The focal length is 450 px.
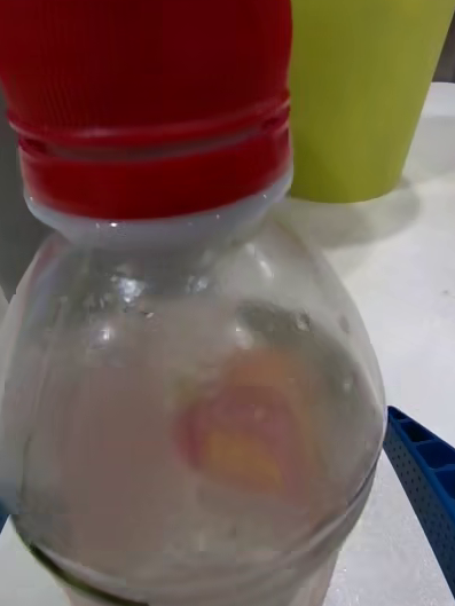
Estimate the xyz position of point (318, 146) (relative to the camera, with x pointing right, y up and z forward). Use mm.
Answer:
(85, 148, 424)

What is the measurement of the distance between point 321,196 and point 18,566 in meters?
0.389

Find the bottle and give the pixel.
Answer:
[196, 386]

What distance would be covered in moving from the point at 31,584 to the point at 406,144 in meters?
0.458

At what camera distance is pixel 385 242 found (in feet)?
1.297

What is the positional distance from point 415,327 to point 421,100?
9.48 inches

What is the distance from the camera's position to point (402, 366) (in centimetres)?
28.1

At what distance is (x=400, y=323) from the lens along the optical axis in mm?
312

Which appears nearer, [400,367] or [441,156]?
[400,367]

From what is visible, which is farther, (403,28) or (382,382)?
(403,28)

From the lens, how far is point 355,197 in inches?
17.80

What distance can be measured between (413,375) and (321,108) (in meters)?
0.253

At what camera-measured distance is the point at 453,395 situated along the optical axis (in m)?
0.263

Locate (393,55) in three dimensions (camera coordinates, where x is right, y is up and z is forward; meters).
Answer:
(0.137, 0.205, 0.370)

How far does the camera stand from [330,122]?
405mm

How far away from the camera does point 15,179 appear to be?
0.207 meters

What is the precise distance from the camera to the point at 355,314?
314mm

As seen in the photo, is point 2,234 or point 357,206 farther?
point 357,206
